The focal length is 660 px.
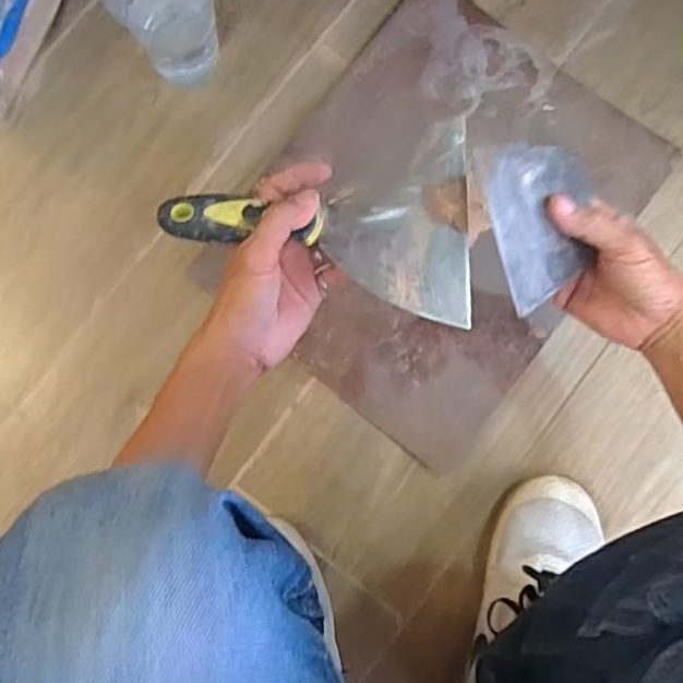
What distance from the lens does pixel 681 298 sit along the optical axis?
0.44 meters

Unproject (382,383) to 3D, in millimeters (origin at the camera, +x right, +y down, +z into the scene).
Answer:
(38, 40, 616)

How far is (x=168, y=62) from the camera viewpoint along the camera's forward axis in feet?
2.09

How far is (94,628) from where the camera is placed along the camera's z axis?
7.52 inches

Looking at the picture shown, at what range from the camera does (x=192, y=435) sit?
0.42 m

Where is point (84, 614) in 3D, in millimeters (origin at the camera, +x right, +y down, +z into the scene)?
(-76, 81, 193)

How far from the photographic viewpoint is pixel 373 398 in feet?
2.02

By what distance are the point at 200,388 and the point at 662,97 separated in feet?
1.82

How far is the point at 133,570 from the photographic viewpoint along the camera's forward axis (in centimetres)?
19.9

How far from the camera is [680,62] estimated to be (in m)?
0.67

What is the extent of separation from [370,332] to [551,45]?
350 mm

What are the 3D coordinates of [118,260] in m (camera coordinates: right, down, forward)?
(-0.214, -0.078, 0.628)

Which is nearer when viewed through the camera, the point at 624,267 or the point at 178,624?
the point at 178,624

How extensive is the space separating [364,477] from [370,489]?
0.01 metres

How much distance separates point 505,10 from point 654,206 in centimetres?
24.8

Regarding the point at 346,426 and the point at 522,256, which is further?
the point at 346,426

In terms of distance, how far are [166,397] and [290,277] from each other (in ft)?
0.40

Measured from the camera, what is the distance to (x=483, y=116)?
2.165 feet

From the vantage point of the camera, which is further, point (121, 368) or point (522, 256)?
point (121, 368)

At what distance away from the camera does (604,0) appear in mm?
669

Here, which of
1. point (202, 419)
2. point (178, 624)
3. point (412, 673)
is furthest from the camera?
point (412, 673)

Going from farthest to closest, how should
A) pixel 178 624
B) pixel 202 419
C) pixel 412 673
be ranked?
pixel 412 673 > pixel 202 419 > pixel 178 624

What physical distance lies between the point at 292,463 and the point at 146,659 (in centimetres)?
42.2
